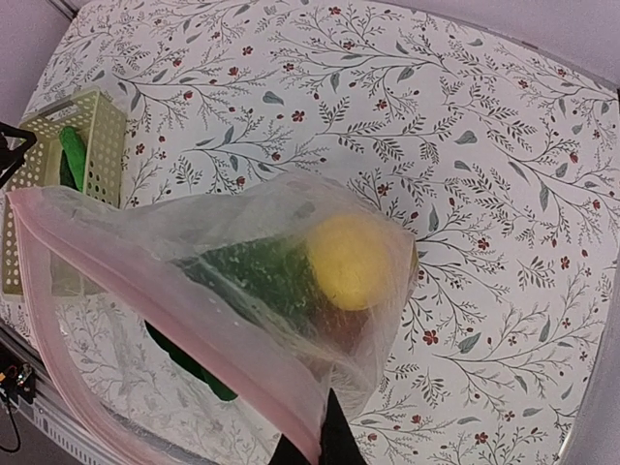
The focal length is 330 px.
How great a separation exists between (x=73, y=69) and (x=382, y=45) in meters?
0.58

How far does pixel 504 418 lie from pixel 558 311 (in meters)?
0.15

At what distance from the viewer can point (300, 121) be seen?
15.83 inches

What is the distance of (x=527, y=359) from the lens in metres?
0.33

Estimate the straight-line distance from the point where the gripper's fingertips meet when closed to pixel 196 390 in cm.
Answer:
35.0

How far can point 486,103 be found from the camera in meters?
0.38

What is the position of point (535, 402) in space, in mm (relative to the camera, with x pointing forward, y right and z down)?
(320, 290, 222)

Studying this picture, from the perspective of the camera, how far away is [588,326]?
0.32 m

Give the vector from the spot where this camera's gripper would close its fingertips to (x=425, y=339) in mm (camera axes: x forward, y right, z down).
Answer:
(258, 130, 72)

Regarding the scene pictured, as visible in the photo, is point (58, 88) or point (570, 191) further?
point (58, 88)

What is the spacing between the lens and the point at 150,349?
1.271 feet

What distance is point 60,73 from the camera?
1.590 feet

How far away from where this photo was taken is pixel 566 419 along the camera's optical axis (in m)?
0.31

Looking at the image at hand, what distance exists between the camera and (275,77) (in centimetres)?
41.6

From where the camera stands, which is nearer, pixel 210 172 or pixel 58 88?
pixel 210 172

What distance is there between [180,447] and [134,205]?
1.116 feet

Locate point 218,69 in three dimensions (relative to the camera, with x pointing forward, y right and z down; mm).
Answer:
(429, -135, -235)

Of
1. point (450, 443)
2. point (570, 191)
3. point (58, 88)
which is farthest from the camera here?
point (58, 88)

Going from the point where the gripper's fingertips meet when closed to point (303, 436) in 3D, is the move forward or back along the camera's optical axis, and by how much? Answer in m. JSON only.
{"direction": "back", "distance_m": 0.027}

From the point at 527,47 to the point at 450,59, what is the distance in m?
0.15

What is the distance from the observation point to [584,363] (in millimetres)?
316

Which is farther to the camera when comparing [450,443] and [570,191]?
[570,191]

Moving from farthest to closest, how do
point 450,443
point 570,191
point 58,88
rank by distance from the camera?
point 58,88, point 570,191, point 450,443

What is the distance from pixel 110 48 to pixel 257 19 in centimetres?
29.0

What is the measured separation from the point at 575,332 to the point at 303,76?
1.653 ft

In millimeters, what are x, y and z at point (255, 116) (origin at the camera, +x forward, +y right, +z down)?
(411, -74, -149)

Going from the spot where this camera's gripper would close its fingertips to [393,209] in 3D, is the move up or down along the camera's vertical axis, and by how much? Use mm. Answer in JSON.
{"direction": "up", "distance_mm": 77}
